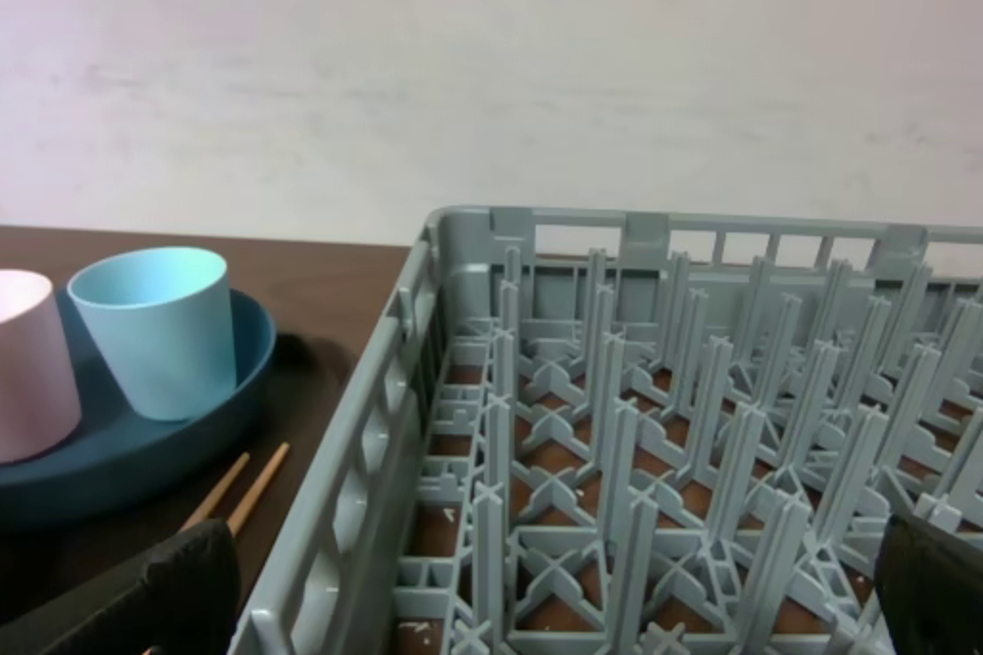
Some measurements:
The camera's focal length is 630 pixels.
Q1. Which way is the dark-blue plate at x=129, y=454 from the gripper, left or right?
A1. left

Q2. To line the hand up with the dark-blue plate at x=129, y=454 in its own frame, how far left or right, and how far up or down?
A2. 196 mm left, then 90 mm down

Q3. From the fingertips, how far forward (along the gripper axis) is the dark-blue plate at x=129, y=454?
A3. 160 mm

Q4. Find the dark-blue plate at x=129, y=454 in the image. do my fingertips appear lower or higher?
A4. lower

